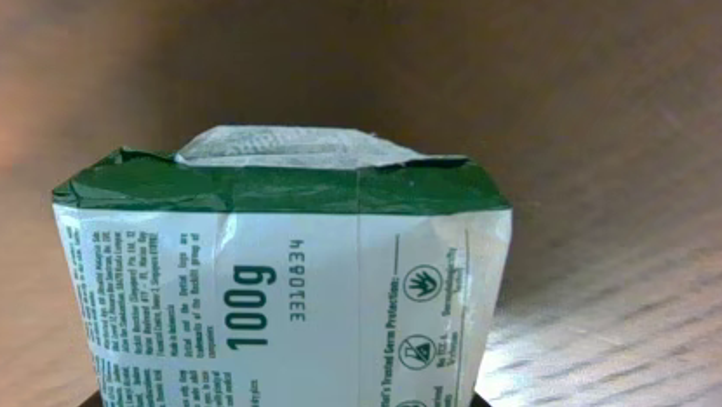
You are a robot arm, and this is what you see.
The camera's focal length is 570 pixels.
(1) How far is the point at (291, 2) from me, looking through this camera in meters? No need to be exact. Tell me briefly.
Solution: Estimated at 0.09 meters.
(2) What's the range from the camera to the point at (53, 9) in meters? No need to be exact. Tell me briefly.
Solution: Estimated at 0.10 meters.
(3) From this vantage point, how far off is the point at (387, 174) in meters? No need to be exact. Tell me briefly.
Solution: Depth: 0.07 meters.
(4) how far away is the point at (37, 141) from the camera in this shot
(Unit: meters) No need to be exact. Tell me briefly.
Solution: That's 0.10 meters.
(5) i need the depth for the point at (522, 235)
(Unit: meters) No need to be exact. Tell me briefly.
Solution: Somewhere near 0.10 meters.
(6) distance from camera to the point at (715, 146) in meters? No need to be exact. Tell me briefly.
Solution: The point at (715, 146) sits about 0.10 meters away.
